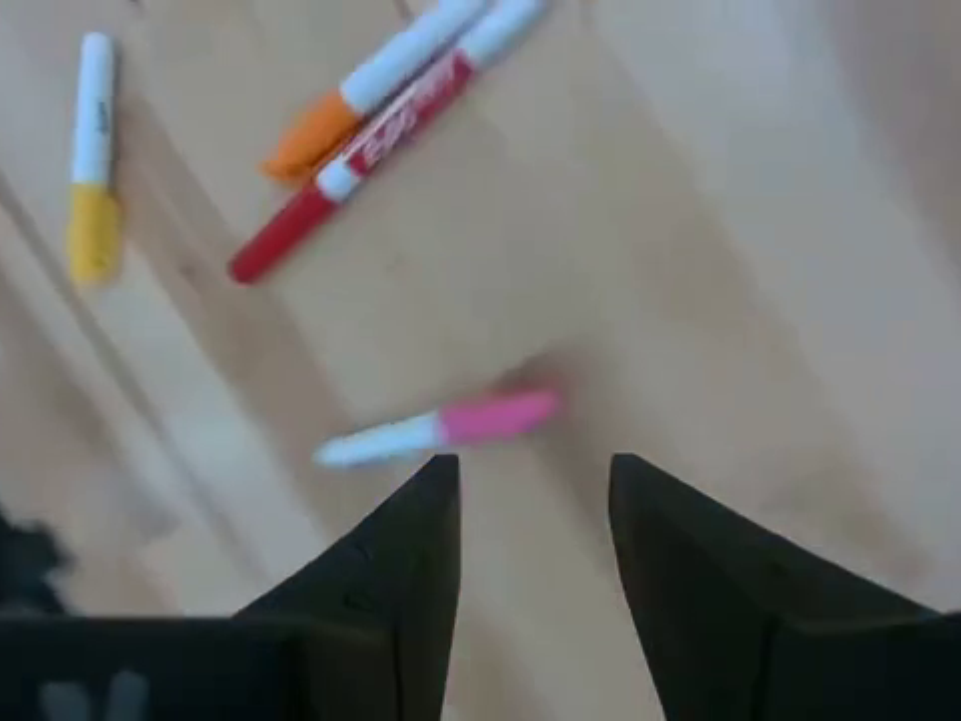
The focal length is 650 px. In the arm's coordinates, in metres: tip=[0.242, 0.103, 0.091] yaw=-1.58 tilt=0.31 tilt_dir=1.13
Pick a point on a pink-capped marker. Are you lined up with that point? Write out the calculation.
Pink-capped marker: pixel (495, 419)
Going straight down, the gripper lands at: (597, 350)
Error right in the picture ≈ -0.030 m
Error up in the picture ≈ -0.021 m
Picture right, in the arm's axes = (cos(yaw), sin(yaw)) = (cos(-1.58), sin(-1.58)) = (-0.009, -1.000)
Picture up, in the arm's axes = (-sin(yaw), cos(yaw)) = (1.000, -0.009)
Move = error right × picture right + error up × picture up = -0.030 × (-0.009, -1.000) + (-0.021) × (1.000, -0.009) = (-0.021, 0.030) m
New position = tip + move = (0.242, 0.103) + (-0.021, 0.030) = (0.221, 0.133) m
Length of the move = √((-0.021)² + 0.030²) = 0.037 m
Lined up (within 0.02 m)? 0.037 ≥ 0.02, so no
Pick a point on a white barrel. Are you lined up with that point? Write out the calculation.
White barrel: pixel (95, 101)
Going straight down, the gripper lands at: (597, 350)
Error right in the picture ≈ -0.174 m
Error up in the picture ≈ 0.079 m
Picture right, in the arm's axes = (cos(yaw), sin(yaw)) = (cos(-1.58), sin(-1.58)) = (-0.009, -1.000)
Picture up, in the arm's axes = (-sin(yaw), cos(yaw)) = (1.000, -0.009)
Move = error right × picture right + error up × picture up = -0.174 × (-0.009, -1.000) + 0.079 × (1.000, -0.009) = (0.081, 0.173) m
New position = tip + move = (0.242, 0.103) + (0.081, 0.173) = (0.323, 0.276) m
Length of the move = √(0.081² + 0.173²) = 0.191 m
Lined up (within 0.02 m)? 0.191 ≥ 0.02, so no
